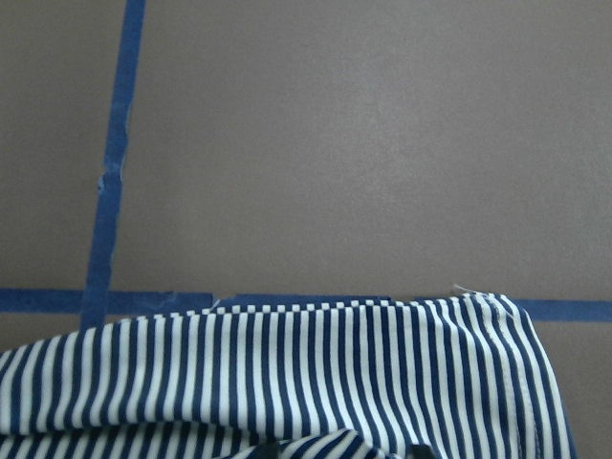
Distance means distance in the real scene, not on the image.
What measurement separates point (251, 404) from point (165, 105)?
0.474ft

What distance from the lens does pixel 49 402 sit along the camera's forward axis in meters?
0.164

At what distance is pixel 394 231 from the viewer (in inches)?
8.30

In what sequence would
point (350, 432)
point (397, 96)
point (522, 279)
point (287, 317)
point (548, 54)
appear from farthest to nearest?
point (548, 54), point (397, 96), point (522, 279), point (287, 317), point (350, 432)

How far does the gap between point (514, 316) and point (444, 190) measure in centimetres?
6.7

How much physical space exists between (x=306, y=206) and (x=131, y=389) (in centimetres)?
10.6

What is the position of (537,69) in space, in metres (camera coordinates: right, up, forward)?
(0.131, 0.090, 0.251)

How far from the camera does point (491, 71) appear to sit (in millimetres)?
247

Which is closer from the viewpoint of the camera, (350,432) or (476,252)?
(350,432)

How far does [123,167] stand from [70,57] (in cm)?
6.7

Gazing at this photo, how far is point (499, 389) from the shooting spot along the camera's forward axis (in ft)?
0.602

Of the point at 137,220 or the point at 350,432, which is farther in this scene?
the point at 137,220

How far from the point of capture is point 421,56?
0.802 ft

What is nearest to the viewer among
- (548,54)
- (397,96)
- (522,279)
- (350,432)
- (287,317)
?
(350,432)

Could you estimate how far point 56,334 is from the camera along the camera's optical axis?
0.180 m

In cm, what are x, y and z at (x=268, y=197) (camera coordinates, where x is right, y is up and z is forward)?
(-1.8, 1.4, 20.9)

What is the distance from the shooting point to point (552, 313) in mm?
207

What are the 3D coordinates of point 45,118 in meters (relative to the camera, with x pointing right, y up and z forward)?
(-0.124, 0.052, 0.208)

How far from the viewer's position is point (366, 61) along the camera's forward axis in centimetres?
24.0

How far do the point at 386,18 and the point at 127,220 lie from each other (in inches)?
7.01

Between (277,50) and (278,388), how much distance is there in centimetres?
16.9

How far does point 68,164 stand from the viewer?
20.2 cm

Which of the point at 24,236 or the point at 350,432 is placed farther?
the point at 24,236
